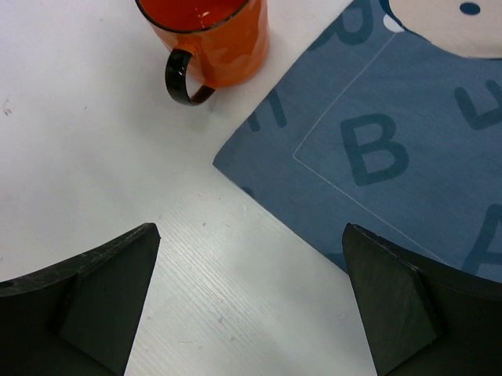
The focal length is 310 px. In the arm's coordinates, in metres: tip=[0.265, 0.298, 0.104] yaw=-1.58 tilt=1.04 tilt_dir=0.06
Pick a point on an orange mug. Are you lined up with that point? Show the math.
Orange mug: pixel (216, 38)
Spot straight below the gripper: (266, 235)
Gap right in the picture ≈ -0.024 m
Gap up in the picture ≈ 0.125 m
Picture right, in the arm's axes = (cos(yaw), sin(yaw)) = (cos(-1.58), sin(-1.58)) = (-0.009, -1.000)
Picture up, in the arm's axes = (-sin(yaw), cos(yaw)) = (1.000, -0.009)
Move = gap right × picture right + gap up × picture up = -0.024 × (-0.009, -1.000) + 0.125 × (1.000, -0.009) = (0.125, 0.023) m
Goal = tip + move = (0.265, 0.298) + (0.125, 0.023) = (0.390, 0.321) m
Length of the move = √(0.125² + 0.023²) = 0.127 m
Lined up (within 0.02 m)? 0.127 ≥ 0.02, so no
